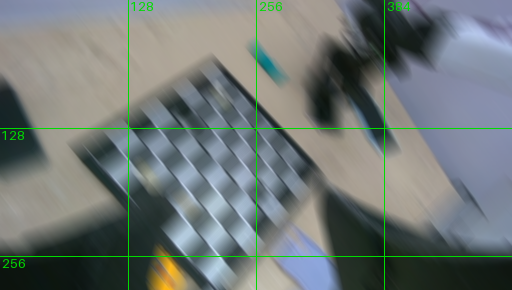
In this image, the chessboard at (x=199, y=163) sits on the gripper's left.
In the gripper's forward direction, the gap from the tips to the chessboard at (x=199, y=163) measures 0.203 m.
